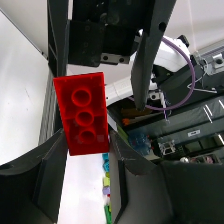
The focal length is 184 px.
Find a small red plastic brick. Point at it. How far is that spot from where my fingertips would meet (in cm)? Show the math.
Where the fingertips would meet: pixel (85, 134), depth: about 14.9 cm
Small red plastic brick: pixel (81, 114), depth: about 13.0 cm
Forward = object depth - fingertip depth = 13.0 - 14.9 = -1.9 cm
Right of the fingertips: about -0.2 cm
Down from the fingertips: about -1.6 cm
Total distance = sqrt(forward^2 + right^2 + down^2) = sqrt((-1.9)^2 + (-0.2)^2 + (-1.6)^2) = 2.5 cm
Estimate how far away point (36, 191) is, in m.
0.075
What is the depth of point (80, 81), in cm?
11.7
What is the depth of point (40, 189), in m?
0.079
